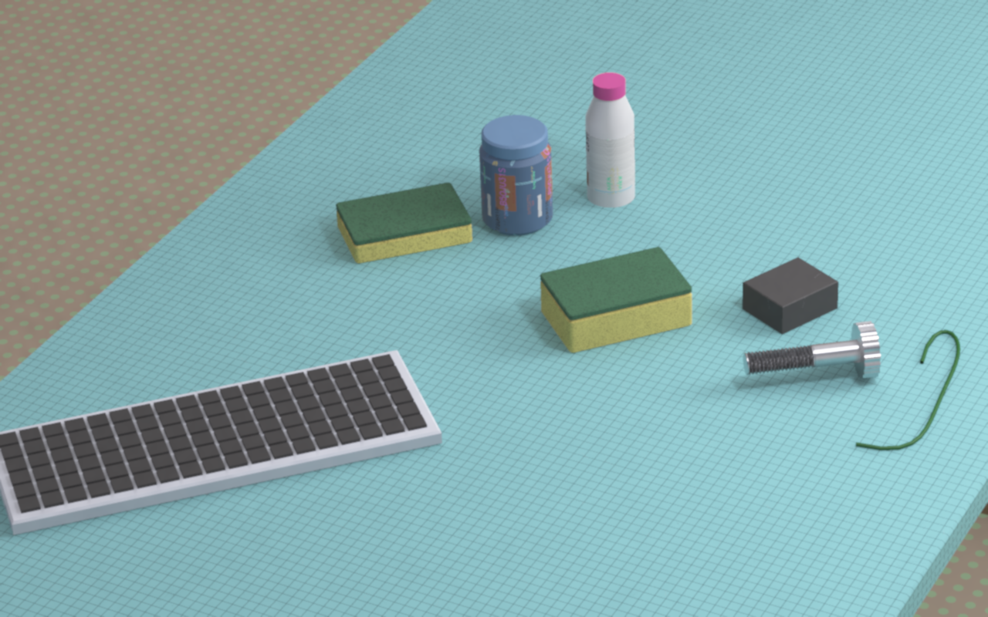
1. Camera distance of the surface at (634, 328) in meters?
2.70 meters.
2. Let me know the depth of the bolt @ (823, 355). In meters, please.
2.63 meters.
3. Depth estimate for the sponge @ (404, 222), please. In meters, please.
2.83 meters.
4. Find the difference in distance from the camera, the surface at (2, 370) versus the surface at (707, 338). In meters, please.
1.48 meters.
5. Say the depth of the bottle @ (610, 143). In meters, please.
2.86 meters.
